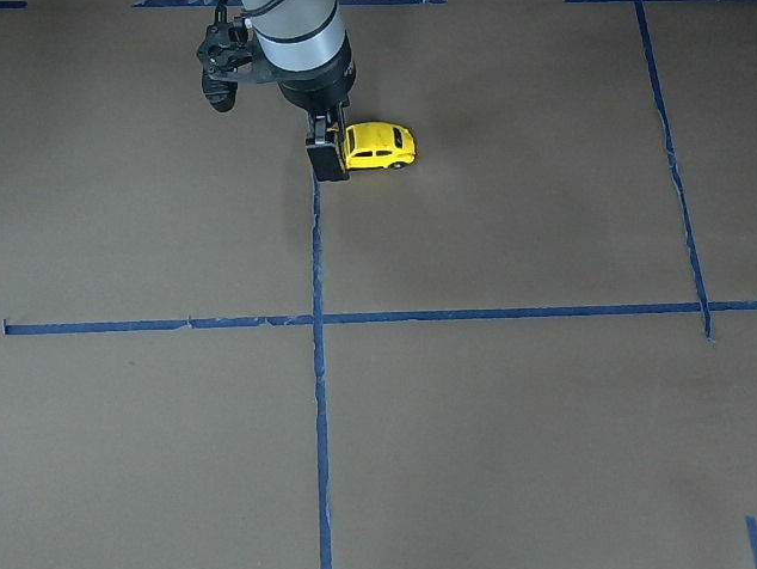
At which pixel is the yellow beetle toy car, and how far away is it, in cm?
(365, 145), 87.3 cm
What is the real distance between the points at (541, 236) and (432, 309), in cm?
14.6
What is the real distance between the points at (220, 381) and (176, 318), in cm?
8.0
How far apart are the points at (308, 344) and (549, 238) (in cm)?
28.1
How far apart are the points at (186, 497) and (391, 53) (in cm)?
53.3
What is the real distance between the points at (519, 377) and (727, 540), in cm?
23.5
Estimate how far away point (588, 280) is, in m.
0.861
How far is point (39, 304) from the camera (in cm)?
82.7
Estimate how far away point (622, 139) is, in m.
0.935
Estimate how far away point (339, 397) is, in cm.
80.5
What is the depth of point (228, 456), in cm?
77.5
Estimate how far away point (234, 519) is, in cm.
75.3
